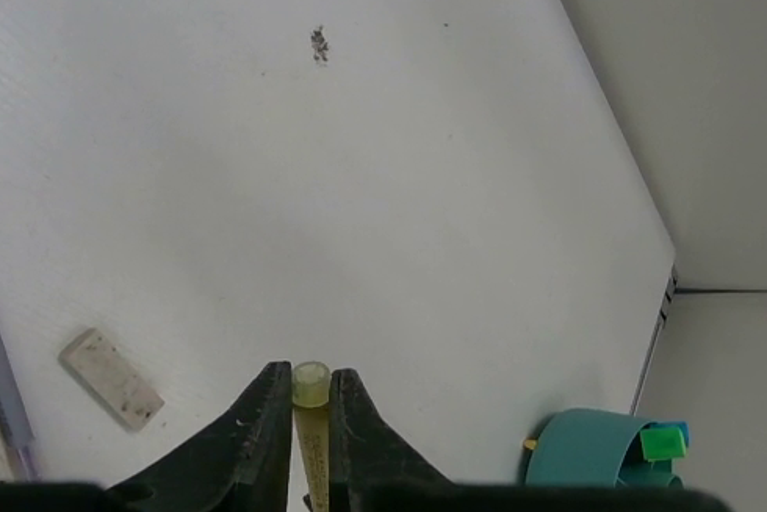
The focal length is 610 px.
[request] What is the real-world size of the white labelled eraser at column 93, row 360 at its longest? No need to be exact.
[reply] I'd guess 55mm.
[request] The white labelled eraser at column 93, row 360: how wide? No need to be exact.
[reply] I'd put it at 21mm.
